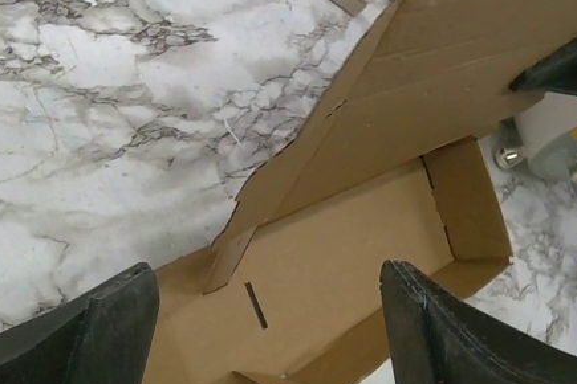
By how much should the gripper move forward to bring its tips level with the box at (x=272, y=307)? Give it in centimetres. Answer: 7.5 cm.
